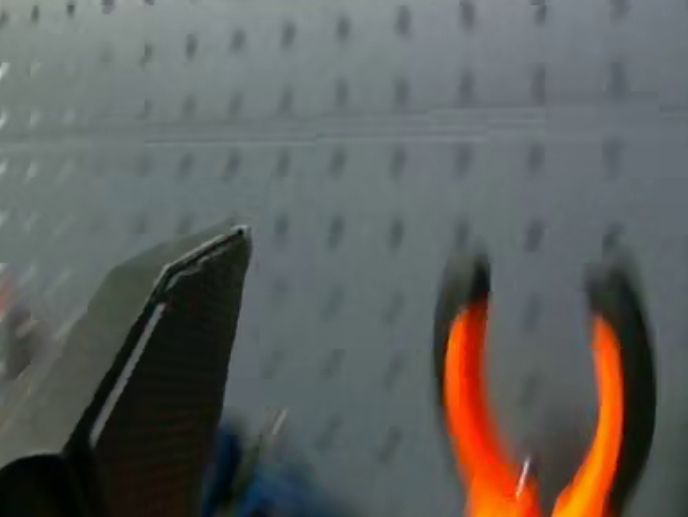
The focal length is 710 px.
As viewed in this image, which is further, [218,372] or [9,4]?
[9,4]

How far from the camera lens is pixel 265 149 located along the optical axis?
0.272 metres

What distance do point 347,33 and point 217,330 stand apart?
0.184 metres

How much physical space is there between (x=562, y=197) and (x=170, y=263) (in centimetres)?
15.8

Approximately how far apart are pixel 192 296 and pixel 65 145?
0.908 feet

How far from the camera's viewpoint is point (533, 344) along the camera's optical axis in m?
0.218

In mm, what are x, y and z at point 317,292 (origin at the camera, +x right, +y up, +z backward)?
(-9, -12, -262)

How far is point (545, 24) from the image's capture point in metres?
0.212

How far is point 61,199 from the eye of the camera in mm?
333

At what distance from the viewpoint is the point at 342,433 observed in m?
0.255

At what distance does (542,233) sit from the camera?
216mm

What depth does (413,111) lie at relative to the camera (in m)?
0.238

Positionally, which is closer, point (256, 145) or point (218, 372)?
point (218, 372)

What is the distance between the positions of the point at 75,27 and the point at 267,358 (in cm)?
17.6

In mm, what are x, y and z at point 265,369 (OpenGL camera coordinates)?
(-29, -41, -274)

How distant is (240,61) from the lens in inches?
10.87

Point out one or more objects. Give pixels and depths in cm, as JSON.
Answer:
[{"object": "hanging pliers", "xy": [583, 507], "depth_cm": 17.0}]
